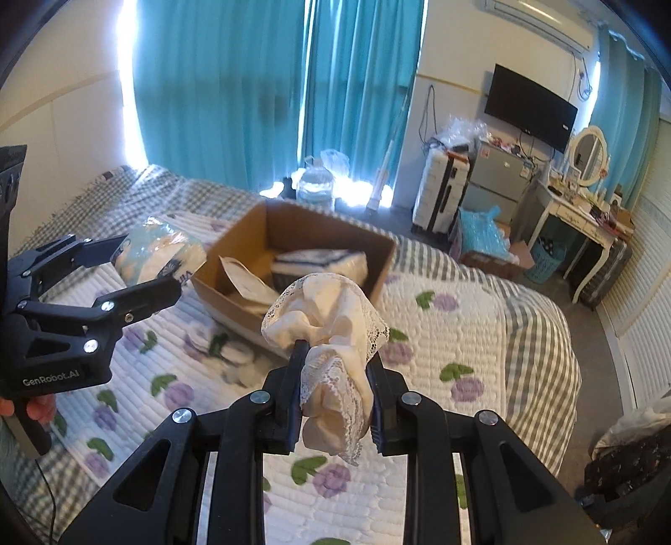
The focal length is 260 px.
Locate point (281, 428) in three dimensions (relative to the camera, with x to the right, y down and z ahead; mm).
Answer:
(-16, 44, 67)

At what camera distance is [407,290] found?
434mm

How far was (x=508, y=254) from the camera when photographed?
122.1 centimetres

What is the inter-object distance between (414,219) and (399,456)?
177.7cm

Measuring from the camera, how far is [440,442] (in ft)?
0.180

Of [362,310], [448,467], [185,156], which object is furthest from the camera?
[185,156]

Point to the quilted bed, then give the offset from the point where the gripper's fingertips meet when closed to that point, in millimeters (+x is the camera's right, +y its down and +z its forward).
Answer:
[453,336], offset (177, 45, 226)

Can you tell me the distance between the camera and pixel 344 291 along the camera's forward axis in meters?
0.129

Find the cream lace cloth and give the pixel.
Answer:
(331, 336)

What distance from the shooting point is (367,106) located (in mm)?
1762

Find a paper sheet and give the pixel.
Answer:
(243, 279)

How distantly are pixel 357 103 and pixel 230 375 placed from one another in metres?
2.203

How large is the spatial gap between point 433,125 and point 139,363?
2153 millimetres

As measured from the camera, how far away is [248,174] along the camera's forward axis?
169.2 centimetres

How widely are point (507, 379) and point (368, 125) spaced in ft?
7.083

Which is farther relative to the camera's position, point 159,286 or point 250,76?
point 250,76

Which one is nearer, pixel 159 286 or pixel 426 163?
pixel 159 286

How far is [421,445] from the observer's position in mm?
55

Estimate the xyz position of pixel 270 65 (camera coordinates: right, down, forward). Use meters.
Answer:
(-0.455, -1.525, 1.310)

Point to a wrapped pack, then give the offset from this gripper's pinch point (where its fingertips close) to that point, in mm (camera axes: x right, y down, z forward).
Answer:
(319, 262), offset (-20, -60, 193)

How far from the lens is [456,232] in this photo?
5.260 ft

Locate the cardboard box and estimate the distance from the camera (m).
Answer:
[321, 232], 0.401 m
